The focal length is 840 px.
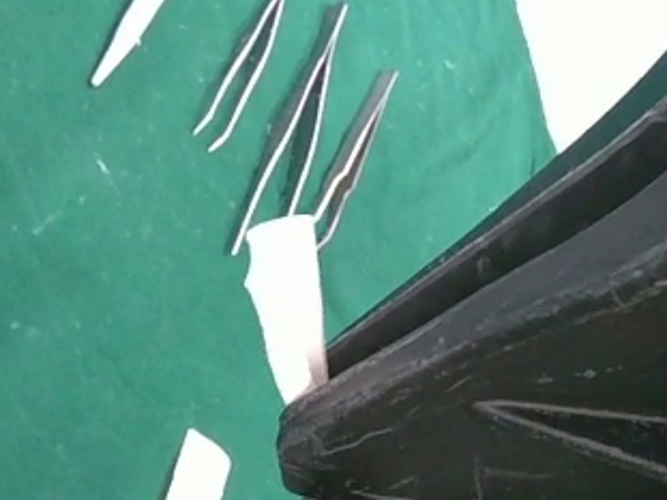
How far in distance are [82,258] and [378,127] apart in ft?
0.607

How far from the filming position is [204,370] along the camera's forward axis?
284 millimetres

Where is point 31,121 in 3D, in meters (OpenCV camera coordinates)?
(-0.084, -0.035, 0.244)

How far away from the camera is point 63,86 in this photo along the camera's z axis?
25.6cm

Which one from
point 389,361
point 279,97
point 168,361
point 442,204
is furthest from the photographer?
point 442,204

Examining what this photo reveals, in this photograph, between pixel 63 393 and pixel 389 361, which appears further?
pixel 63 393

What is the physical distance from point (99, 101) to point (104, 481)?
11.4cm

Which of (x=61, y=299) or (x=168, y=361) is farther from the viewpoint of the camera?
(x=168, y=361)

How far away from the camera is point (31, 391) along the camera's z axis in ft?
0.751

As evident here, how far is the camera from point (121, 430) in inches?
9.88

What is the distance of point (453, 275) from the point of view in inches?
4.70

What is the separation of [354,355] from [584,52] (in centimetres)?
62.2

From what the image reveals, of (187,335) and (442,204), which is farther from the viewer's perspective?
(442,204)

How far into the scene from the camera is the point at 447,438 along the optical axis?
11.1cm

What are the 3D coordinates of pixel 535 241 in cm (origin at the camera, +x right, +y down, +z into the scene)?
(2.7, -0.1, 11.3)

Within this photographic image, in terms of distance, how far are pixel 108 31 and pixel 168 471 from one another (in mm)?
138

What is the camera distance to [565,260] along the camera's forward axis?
96mm

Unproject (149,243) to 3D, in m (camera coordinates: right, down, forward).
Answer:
(-0.058, -0.001, 0.272)

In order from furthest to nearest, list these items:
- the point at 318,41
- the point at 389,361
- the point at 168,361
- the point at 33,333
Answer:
the point at 318,41 → the point at 168,361 → the point at 33,333 → the point at 389,361

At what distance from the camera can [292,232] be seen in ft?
0.403

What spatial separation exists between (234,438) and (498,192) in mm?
276

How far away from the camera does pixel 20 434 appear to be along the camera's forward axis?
8.82 inches

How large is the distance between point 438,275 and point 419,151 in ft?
1.032
